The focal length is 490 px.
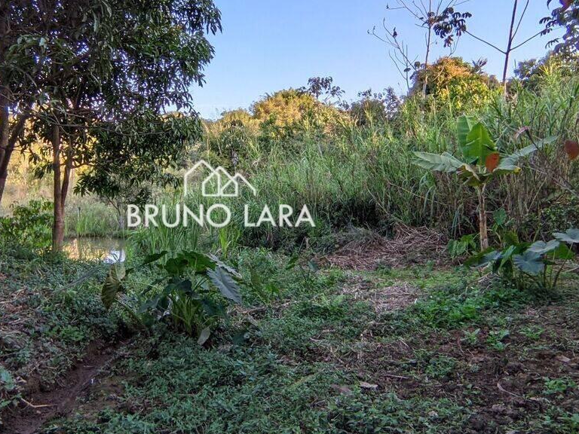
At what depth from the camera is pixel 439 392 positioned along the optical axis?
241 centimetres

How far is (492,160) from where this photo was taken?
93.3 inches

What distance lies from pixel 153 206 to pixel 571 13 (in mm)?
4753

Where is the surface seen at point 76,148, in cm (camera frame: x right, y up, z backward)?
(-239, 77, -523)

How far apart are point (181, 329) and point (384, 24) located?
8.03 metres

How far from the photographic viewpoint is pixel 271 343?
3023 mm

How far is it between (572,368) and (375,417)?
109 centimetres

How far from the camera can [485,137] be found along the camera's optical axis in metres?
4.09

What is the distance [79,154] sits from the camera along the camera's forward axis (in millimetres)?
5246

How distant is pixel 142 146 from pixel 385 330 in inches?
125

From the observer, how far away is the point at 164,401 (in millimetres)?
2334

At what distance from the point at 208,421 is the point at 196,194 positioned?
6111mm

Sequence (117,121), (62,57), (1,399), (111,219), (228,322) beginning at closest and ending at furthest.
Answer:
(1,399)
(228,322)
(62,57)
(117,121)
(111,219)

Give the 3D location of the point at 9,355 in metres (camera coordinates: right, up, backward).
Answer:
(-1.62, -0.80, -2.69)

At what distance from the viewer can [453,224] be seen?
5.91 metres

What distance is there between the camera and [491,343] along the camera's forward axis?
9.55ft

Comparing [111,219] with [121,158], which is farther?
[111,219]

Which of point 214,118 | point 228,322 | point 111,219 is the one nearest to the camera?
point 228,322

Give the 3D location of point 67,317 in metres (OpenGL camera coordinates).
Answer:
(-1.55, -0.70, -3.29)

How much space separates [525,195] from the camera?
5.33 meters

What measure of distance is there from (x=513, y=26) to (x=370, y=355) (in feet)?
26.6

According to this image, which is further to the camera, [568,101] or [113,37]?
[568,101]

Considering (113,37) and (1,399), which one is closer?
(1,399)
